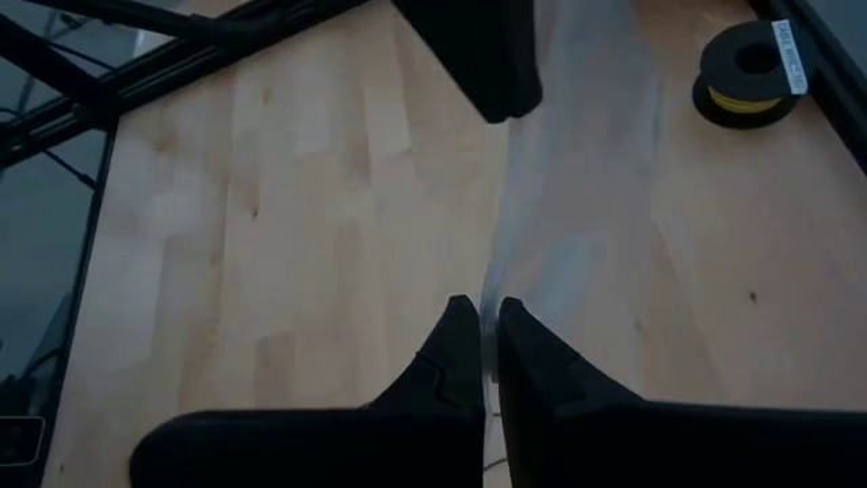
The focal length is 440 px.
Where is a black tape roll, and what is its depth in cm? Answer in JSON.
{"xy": [741, 61], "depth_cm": 30.4}
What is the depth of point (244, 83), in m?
0.537
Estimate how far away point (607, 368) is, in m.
0.289
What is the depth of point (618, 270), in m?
0.309
